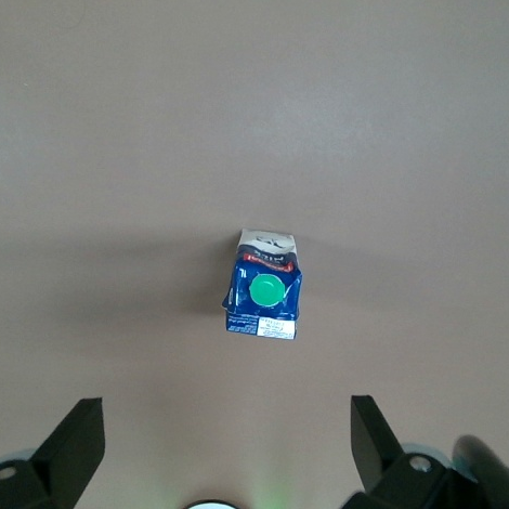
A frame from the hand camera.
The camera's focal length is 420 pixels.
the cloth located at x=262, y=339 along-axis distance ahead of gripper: cloth not visible
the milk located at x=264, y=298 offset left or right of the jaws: 2.3 cm right
